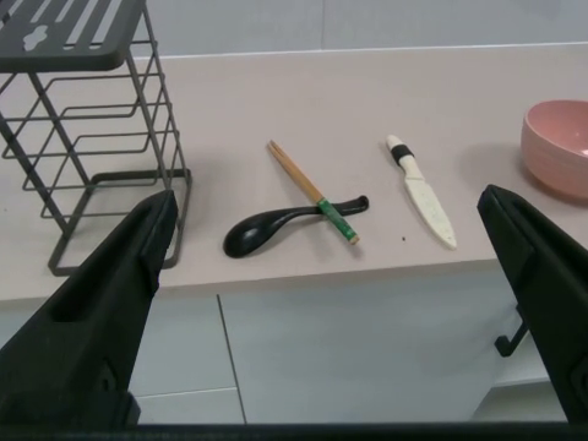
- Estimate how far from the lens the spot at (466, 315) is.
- ~46.5cm
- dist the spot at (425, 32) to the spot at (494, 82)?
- ~19.9cm
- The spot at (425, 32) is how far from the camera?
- ~82.3cm
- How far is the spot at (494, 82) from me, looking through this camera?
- ~71.1cm
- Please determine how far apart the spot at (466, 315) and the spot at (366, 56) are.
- ~56.0cm
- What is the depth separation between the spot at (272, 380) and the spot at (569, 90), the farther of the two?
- ~16.9cm
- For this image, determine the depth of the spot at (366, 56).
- ~80.7cm
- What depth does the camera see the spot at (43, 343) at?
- ~7.4cm
